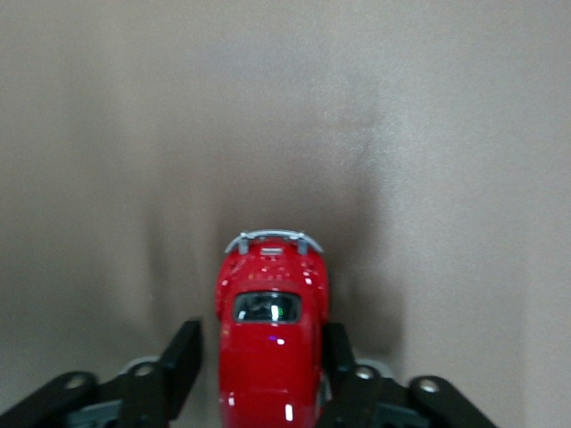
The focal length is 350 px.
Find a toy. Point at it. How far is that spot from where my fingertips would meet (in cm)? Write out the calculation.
Where the fingertips would meet: pixel (265, 341), depth: about 16.4 cm
Toy: pixel (272, 287), depth: about 12.5 cm
Forward = object depth - fingertip depth = 12.5 - 16.4 = -3.9 cm
Right of the fingertips: about 0.5 cm
Down from the fingertips: about -3.4 cm
Total distance = sqrt(forward^2 + right^2 + down^2) = sqrt((-3.9)^2 + 0.5^2 + (-3.4)^2) = 5.2 cm
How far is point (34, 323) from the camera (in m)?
0.17
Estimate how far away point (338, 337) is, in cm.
13.8
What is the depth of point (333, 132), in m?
0.15
